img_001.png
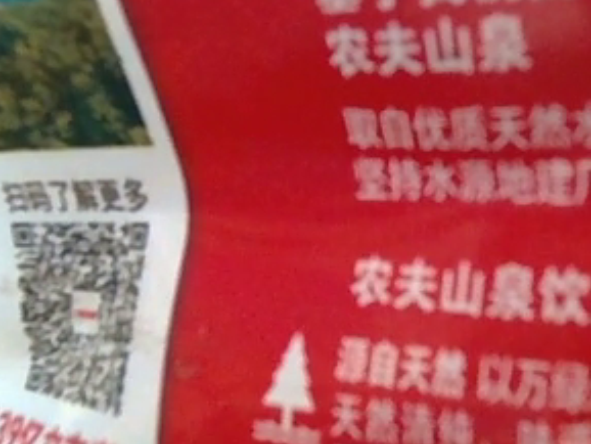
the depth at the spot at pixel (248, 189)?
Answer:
5.3 cm.
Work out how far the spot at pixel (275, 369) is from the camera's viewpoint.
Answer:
5.2 cm.
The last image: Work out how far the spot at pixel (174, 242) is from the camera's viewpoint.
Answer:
5.5 cm.
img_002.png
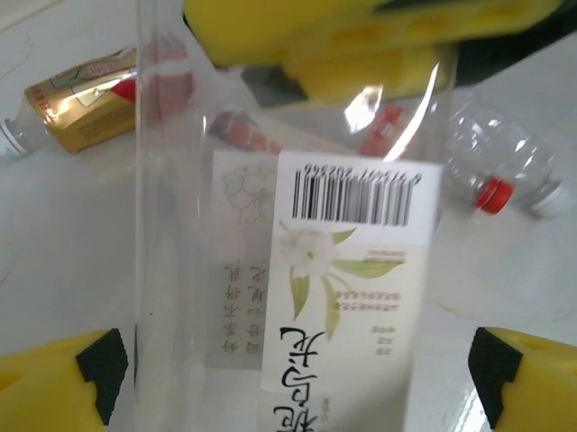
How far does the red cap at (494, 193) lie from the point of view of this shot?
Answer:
28.8 cm.
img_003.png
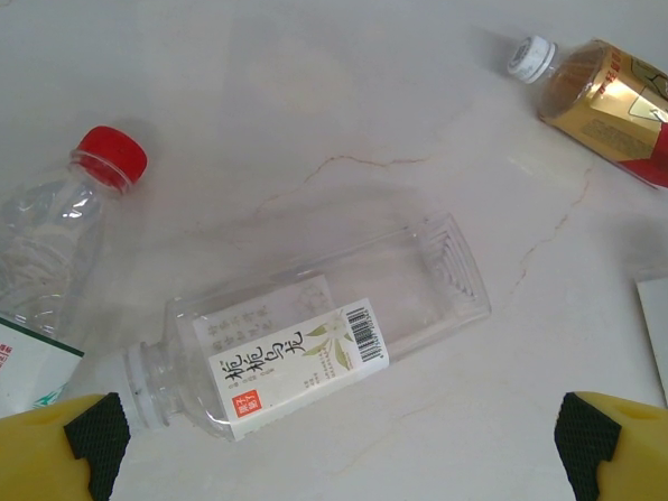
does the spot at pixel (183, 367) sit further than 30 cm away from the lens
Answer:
No.
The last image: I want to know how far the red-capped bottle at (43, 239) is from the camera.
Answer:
22.6 cm.
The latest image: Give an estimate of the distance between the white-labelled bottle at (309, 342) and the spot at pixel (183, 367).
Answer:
5.7 cm.
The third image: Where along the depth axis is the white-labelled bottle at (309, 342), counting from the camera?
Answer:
20.3 cm.
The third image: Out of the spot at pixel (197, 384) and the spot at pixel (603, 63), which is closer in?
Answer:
The spot at pixel (197, 384).
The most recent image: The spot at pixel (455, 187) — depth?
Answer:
31.2 cm.
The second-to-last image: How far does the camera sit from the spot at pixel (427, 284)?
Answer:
29.4 cm.
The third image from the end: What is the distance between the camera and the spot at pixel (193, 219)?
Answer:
5.5 cm.
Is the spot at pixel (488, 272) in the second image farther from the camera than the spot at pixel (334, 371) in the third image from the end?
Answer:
Yes.
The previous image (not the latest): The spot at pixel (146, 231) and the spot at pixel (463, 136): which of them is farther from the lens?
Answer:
The spot at pixel (463, 136).
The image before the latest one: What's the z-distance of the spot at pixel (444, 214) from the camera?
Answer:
32.5 cm.
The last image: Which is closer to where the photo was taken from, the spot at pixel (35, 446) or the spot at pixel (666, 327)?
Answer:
The spot at pixel (35, 446).
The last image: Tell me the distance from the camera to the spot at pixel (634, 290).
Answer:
33.6 cm.
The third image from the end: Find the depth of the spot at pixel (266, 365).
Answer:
5.2 cm.
